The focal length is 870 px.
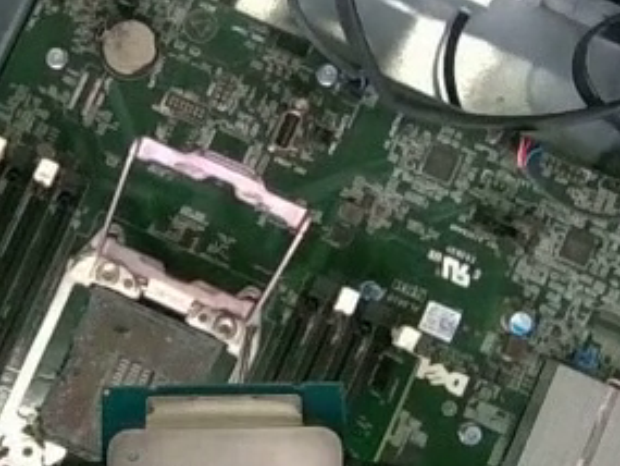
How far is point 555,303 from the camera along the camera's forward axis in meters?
0.34

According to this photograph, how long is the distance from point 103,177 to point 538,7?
0.596ft

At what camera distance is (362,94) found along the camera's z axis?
0.32 metres

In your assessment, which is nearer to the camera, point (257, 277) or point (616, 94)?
point (257, 277)

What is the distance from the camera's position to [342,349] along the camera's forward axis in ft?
1.04

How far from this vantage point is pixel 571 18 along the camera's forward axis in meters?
0.35

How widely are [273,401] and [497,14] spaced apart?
0.732ft

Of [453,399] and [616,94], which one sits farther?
[616,94]

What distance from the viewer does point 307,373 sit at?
31.9cm

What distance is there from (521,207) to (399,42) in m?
0.08

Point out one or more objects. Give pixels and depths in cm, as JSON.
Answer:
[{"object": "cpu cover", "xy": [194, 207], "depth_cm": 31.6}]

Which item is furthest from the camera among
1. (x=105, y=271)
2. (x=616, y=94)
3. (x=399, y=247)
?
(x=616, y=94)

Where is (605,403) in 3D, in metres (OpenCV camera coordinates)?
(0.102, 0.059, 0.327)

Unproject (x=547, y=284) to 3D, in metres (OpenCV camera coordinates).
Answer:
(0.085, 0.018, 0.335)

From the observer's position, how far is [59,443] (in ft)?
1.01

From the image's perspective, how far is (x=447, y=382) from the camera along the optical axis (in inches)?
12.99

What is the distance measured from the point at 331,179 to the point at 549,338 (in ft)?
0.32

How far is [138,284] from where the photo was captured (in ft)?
1.01
